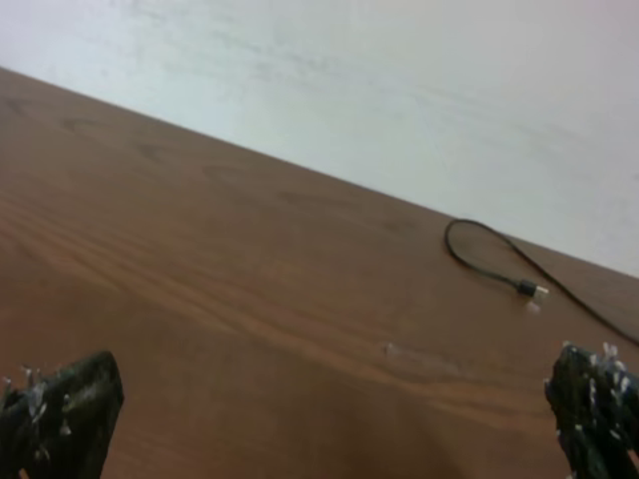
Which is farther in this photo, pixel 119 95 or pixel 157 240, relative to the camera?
pixel 119 95

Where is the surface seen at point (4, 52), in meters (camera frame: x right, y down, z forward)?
(-0.482, -0.287, 0.662)

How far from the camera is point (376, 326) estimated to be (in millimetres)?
377

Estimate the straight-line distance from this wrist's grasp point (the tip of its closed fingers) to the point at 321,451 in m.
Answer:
0.197

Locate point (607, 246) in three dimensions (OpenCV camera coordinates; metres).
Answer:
(0.398, 0.010, 0.586)

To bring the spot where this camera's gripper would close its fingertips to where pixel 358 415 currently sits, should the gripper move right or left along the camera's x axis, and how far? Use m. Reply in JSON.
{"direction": "right", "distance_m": 0.026}

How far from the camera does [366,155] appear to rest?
1.979ft

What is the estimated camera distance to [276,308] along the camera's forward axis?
14.43 inches

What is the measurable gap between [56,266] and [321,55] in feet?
1.301

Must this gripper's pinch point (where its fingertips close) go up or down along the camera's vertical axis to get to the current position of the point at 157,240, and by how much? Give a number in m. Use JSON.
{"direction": "up", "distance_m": 0.034}

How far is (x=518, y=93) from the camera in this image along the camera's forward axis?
0.524 metres

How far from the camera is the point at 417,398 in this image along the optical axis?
320 mm

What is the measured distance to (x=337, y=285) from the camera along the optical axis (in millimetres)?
414

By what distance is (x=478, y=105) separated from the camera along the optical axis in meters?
0.541

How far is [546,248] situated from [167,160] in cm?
52.9

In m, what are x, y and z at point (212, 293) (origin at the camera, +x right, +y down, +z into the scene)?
(-0.089, 0.045, 0.362)

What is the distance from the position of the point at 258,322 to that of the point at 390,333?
11.4 cm

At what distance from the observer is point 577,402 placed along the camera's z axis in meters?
0.085

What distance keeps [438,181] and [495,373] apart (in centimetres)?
30.5

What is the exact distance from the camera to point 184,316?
1.099ft

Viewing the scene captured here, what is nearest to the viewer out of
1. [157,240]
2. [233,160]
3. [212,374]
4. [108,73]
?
[212,374]

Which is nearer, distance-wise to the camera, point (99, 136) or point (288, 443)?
point (288, 443)

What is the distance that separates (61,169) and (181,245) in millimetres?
181

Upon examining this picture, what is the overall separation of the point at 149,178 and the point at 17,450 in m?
0.465

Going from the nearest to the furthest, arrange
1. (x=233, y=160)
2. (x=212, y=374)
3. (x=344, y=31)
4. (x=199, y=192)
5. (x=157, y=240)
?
(x=212, y=374) < (x=157, y=240) < (x=199, y=192) < (x=344, y=31) < (x=233, y=160)

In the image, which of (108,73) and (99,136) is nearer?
(99,136)

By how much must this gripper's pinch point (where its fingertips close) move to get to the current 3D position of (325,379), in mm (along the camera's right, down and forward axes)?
(3, 68, 219)
